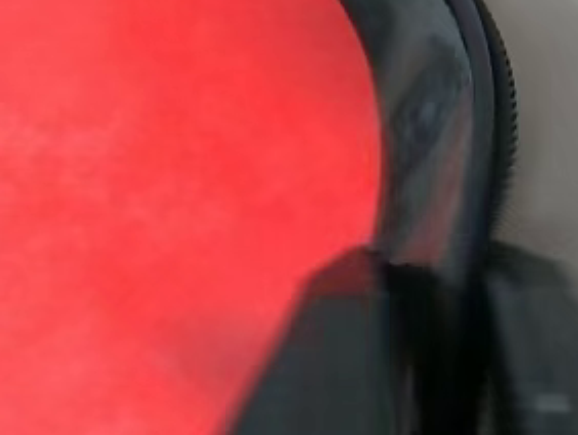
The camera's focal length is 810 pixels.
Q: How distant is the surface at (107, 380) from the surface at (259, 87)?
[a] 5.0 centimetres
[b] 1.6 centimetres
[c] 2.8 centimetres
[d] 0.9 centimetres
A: a
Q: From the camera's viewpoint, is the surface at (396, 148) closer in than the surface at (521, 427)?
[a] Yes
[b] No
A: b
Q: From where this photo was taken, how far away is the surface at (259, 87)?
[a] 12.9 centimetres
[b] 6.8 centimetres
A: a
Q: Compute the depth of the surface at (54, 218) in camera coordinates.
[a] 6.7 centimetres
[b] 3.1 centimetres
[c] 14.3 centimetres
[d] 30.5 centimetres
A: c
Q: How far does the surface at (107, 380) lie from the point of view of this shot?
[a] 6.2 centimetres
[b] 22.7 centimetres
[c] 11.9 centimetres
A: c
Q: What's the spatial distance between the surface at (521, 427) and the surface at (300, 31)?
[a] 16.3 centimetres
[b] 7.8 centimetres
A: b
